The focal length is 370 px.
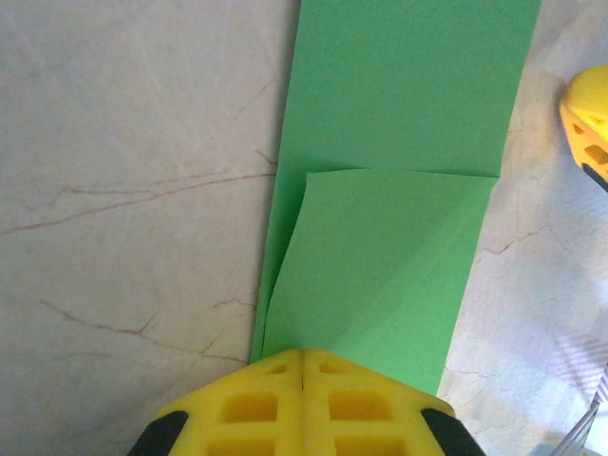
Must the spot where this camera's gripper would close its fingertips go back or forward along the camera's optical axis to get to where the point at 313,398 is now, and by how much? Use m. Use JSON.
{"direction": "back", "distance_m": 0.026}

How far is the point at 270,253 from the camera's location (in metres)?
0.08

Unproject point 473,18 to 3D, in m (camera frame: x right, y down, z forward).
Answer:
(0.048, -0.057, 0.100)

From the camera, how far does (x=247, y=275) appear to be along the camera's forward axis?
0.252 feet

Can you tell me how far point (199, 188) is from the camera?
6.5 centimetres

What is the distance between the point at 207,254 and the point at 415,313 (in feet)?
0.26

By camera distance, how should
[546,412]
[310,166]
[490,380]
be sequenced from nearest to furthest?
[310,166] < [490,380] < [546,412]

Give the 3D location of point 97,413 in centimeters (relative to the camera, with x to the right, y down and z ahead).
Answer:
(-3.5, 3.2, 6.5)

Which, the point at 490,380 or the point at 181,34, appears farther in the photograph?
the point at 490,380

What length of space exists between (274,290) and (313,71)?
0.150 feet

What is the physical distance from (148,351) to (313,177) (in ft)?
0.15

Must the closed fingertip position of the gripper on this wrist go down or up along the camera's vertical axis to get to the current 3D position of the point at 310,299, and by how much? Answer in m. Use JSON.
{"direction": "up", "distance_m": 0.018}

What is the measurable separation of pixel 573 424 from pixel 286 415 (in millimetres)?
536

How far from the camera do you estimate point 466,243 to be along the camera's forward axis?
130mm

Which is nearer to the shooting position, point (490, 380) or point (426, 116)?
point (426, 116)

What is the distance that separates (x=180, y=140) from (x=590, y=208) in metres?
0.26

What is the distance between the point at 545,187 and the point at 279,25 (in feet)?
0.52

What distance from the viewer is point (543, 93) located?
141 mm

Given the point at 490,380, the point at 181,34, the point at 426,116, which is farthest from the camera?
the point at 490,380

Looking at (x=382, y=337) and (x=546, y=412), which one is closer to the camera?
(x=382, y=337)

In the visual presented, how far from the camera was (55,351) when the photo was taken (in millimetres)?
57

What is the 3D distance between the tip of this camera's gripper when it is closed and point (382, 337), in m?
0.03

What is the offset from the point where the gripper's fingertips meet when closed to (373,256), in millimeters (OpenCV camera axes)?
(19, -28, 6)

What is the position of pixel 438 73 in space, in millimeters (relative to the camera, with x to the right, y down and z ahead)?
(37, -41, 97)

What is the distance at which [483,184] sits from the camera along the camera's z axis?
0.12 metres

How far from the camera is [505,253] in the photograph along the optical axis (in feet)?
0.53

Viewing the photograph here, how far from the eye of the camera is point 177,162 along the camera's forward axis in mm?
61
